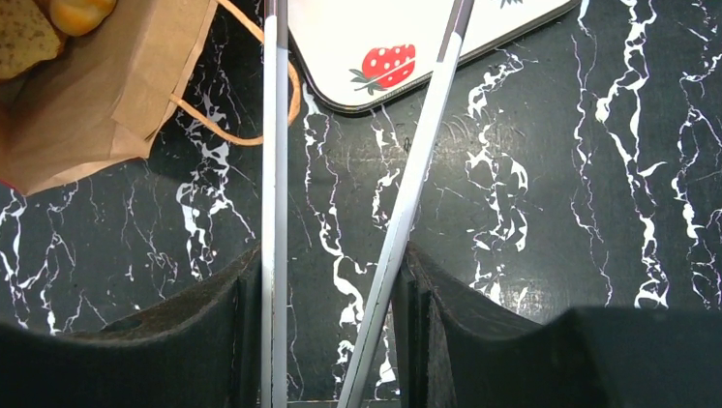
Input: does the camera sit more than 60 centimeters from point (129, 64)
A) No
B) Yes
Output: A
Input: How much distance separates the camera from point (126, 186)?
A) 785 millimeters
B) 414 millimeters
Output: B
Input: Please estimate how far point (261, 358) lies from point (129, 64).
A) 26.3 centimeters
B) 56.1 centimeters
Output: A
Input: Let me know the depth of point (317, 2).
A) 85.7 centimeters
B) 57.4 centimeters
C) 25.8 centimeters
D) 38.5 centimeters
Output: D
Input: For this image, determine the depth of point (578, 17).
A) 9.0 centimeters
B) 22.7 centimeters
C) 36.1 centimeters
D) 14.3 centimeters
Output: C
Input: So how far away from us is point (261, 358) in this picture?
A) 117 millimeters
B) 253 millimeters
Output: A
